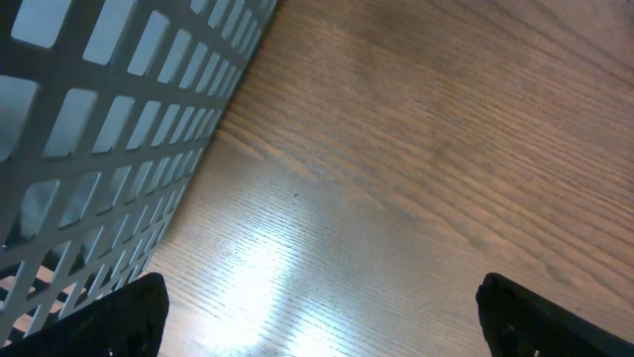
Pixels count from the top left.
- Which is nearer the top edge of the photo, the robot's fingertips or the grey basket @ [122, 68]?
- The grey basket @ [122, 68].
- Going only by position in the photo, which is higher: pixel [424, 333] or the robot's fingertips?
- The robot's fingertips.
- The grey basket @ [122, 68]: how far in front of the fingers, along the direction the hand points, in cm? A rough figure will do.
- About 6cm.
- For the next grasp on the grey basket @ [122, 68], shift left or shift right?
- Left.
